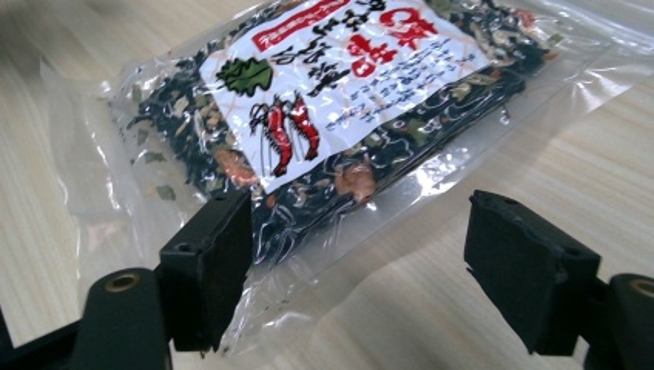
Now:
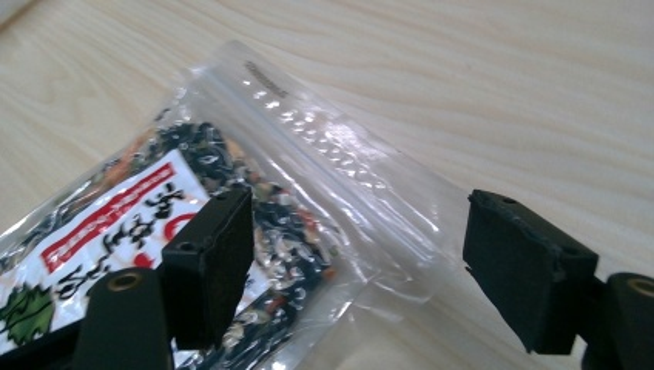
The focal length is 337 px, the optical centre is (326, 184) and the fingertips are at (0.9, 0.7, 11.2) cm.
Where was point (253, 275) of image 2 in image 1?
[474, 54]
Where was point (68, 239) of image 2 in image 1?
[278, 28]
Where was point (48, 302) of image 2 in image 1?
[265, 68]
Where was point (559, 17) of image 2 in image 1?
out of view
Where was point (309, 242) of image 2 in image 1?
[526, 35]
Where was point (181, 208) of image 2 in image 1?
[395, 5]
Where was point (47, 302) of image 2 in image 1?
[263, 68]
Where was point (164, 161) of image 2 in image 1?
out of view
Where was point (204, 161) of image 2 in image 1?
out of view
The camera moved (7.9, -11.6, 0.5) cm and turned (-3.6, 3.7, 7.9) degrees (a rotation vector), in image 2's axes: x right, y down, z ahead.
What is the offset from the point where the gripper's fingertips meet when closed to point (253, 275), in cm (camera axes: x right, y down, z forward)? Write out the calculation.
Same point in image 1: (474, 54)
Lens distortion: small
Corrected for the turn = (474, 54) rotated by (3.6, -3.7, -7.9) degrees = (432, 15)
Shift in y = 15 − 275 = -260 px
Pixels from centre = 15 − 184 = -169 px
Depth = (focal length × move down − pixels from centre × move ahead) / shift = (337 × (-11.6) − (-169) × 0.5) / (-260) = (-3909.2 − (-84.5)) / (-260) = -3824.7 / (-260) = 14.7 cm
Right of the camera = (x − centre x) × depth / focal length = (253 − 326) × 14.7 / 337 = -3.2 cm
Down from the camera = (y − centre y) × depth / focal length = (275 − 184) × 14.7 / 337 = 4.0 cm
From the fingertips = (right, down, depth) − fingertips = (-3.2, 4.0, 14.7) − (0.9, 0.7, 11.2) = (-4.1, 3.3, 3.5) cm
Would closing now pinch that exact spot? no
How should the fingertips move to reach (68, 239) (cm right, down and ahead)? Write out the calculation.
Same point in image 1: (278, 28)
Lens distortion: small
Corrected for the turn = (278, 28) rotated by (3.6, -3.7, -7.9) degrees = (230, 9)
Shift in y = 9 − 239 = -230 px
Pixels from centre = 9 − 184 = -175 px
Depth = (focal length × move down − pixels from centre × move ahead) / shift = (337 × (-11.6) − (-175) × 0.5) / (-230) = (-3909.2 − (-87.5)) / (-230) = -3821.7 / (-230) = 16.6 cm
Right of the camera ≈ -12.9 cm
Down from the camera ≈ 2.8 cm
From the fingertips = (right, down, depth) − fingertips = (-12.9, 2.8, 16.6) − (0.9, 0.7, 11.2) = (-13.8, 2.1, 5.4) cm
Would closing now pinch that exact spot? no
